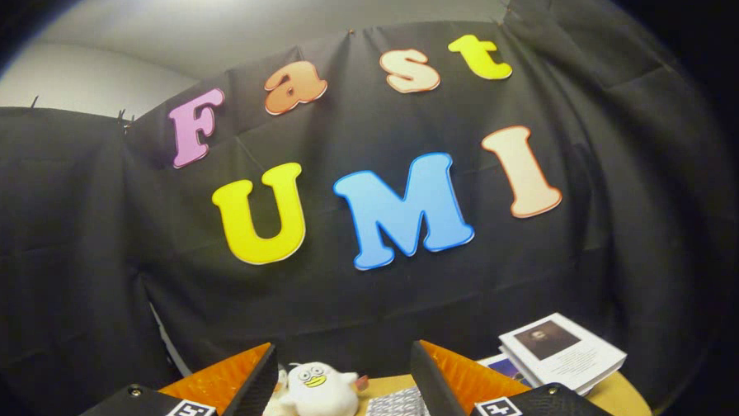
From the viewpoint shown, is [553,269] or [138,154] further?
[138,154]

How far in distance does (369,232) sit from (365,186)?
154 mm

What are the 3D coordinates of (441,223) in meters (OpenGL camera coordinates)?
(0.208, -0.046, -0.760)

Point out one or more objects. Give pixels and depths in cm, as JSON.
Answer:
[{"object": "white plush duck", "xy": [313, 394], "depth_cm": 43.1}, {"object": "small patterned booklet", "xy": [398, 415], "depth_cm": 38.4}]

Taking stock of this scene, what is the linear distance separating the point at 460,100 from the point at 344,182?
1.684 feet

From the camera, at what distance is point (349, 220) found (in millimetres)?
790

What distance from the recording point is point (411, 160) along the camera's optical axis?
803mm

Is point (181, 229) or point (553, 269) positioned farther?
point (181, 229)

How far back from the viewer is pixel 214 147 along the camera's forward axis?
2.897ft

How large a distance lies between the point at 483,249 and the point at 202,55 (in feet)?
10.21

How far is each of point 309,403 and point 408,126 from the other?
898 mm

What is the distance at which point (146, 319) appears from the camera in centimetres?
76.1

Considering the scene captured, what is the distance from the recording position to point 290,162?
0.84 metres

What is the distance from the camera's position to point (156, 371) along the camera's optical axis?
0.66m

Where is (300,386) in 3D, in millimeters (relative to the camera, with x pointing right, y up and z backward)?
(-141, -435, -445)

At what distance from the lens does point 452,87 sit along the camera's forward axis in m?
0.83

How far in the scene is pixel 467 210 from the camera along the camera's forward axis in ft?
2.49

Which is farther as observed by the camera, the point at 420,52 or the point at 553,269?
the point at 420,52
